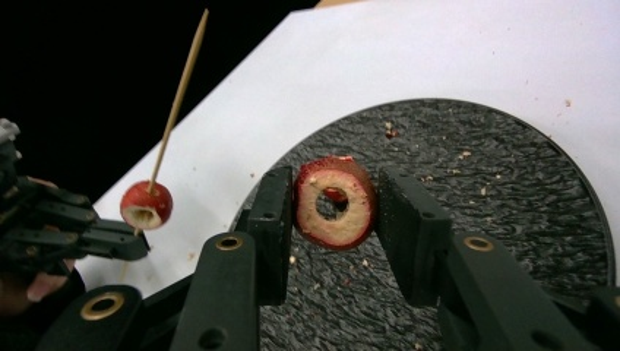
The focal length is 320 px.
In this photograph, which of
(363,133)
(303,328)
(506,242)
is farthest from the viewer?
(363,133)

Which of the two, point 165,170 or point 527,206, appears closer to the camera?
point 527,206

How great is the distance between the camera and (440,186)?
0.182 meters

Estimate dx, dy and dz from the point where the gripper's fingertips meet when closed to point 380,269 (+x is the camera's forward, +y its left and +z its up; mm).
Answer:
(59, -30, -45)

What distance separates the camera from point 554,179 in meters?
0.144

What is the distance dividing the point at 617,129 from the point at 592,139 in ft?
0.037

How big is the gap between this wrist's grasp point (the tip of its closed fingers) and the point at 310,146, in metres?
0.145

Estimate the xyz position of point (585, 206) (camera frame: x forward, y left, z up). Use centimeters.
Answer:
(12.9, -11.3, -1.3)

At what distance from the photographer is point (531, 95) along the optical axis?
0.203 meters

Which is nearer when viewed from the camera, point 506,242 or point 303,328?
point 506,242

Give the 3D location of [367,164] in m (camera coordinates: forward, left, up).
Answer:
(0.222, -0.041, 0.007)

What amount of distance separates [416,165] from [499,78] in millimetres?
97

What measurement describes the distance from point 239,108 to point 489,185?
1.115 ft

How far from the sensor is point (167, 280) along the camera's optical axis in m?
0.273

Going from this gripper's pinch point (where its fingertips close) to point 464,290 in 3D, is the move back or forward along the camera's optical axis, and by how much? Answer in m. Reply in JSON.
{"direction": "back", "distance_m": 0.053}

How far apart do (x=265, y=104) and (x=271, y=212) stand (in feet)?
1.105

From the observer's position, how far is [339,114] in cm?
29.9

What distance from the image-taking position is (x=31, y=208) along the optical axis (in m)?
0.234

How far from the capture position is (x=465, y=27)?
11.23 inches

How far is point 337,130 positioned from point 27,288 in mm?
262

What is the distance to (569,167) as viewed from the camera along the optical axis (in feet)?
0.463

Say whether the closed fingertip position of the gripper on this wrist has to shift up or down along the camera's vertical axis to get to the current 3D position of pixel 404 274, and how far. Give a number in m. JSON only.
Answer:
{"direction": "down", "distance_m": 0.018}

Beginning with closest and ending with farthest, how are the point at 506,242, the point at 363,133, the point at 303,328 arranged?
the point at 506,242
the point at 303,328
the point at 363,133

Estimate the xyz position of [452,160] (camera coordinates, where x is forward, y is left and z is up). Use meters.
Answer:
(0.186, -0.084, 0.009)

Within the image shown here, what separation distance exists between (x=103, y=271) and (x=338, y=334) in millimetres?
296

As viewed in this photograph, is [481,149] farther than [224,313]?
Yes

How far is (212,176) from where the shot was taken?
1.140 ft
